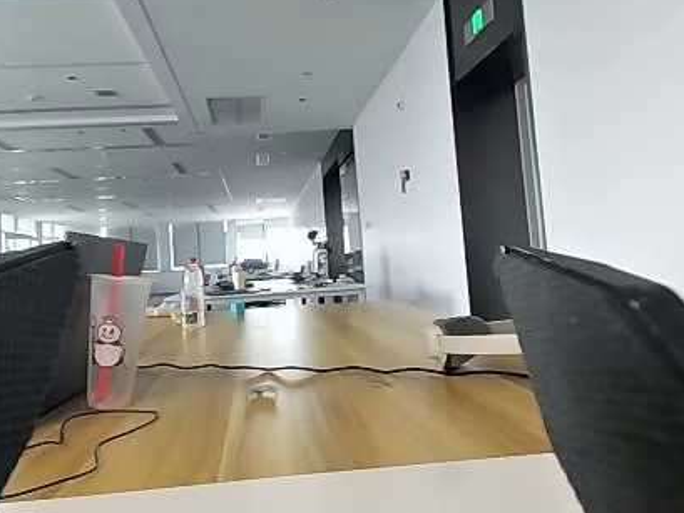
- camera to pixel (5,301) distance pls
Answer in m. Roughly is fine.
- roughly 0.07 metres
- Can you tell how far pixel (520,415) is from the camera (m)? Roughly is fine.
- roughly 0.57 metres
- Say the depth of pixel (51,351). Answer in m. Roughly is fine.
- roughly 0.08 metres
